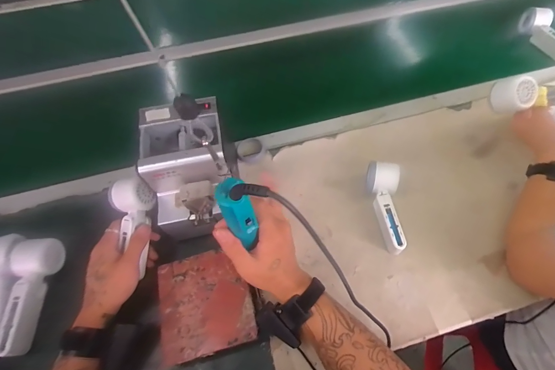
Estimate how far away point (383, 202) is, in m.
0.505
